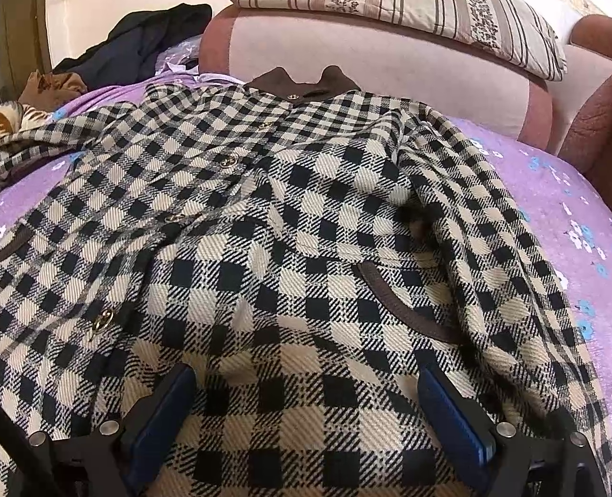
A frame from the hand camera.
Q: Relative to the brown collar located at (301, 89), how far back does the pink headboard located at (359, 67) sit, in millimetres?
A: 113 millimeters
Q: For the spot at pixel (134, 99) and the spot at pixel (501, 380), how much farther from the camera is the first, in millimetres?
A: 339 millimeters
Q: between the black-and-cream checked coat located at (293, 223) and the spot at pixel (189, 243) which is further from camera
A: the black-and-cream checked coat located at (293, 223)
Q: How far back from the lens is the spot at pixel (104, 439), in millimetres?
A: 55 millimeters
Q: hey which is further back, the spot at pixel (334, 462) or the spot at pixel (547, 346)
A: the spot at pixel (547, 346)
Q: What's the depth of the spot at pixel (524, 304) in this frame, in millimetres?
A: 121 millimeters
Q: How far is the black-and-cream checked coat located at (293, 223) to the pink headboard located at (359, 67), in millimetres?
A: 493 millimeters
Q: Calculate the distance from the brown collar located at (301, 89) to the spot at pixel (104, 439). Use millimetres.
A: 447 millimeters
